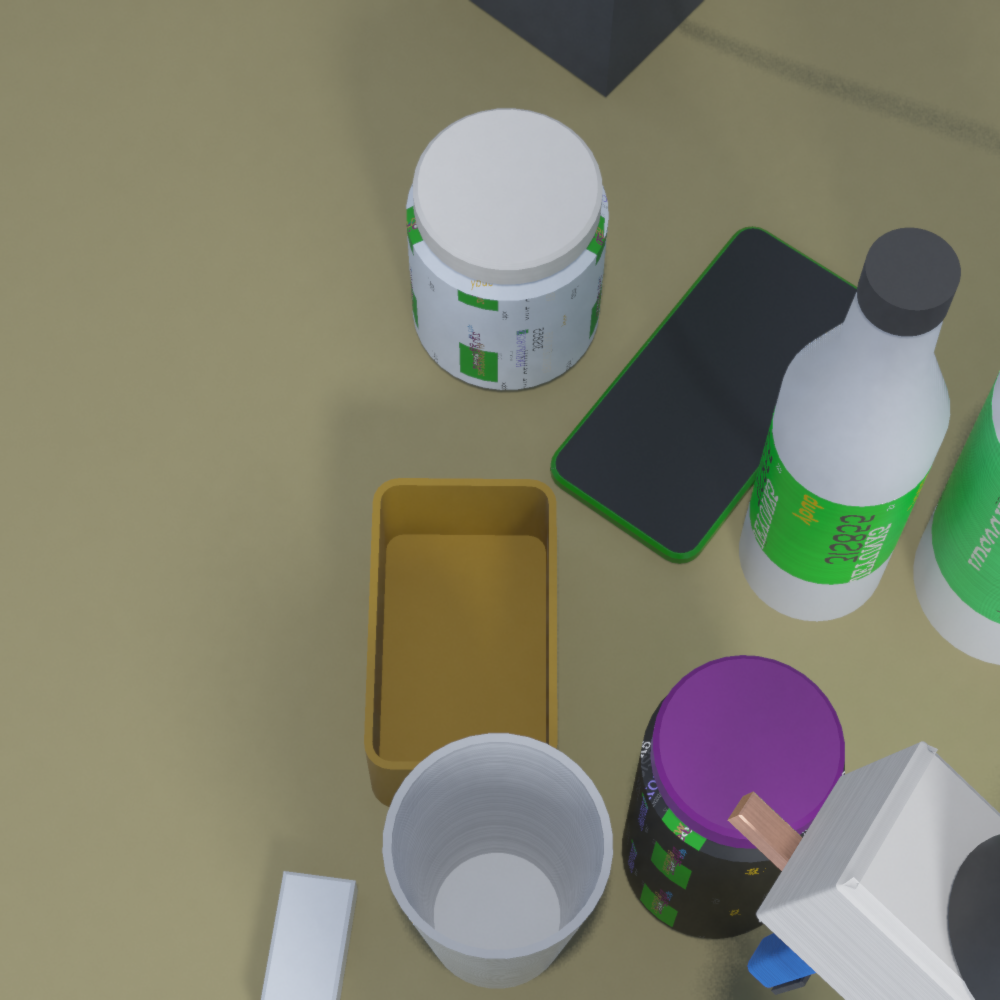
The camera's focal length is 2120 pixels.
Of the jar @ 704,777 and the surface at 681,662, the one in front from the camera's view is the jar @ 704,777.
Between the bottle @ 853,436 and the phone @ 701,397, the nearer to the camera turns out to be the bottle.
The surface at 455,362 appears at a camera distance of 89 cm.
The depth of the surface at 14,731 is 84 cm.
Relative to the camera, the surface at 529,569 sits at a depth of 87 cm.
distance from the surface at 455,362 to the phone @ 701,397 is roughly 10 cm
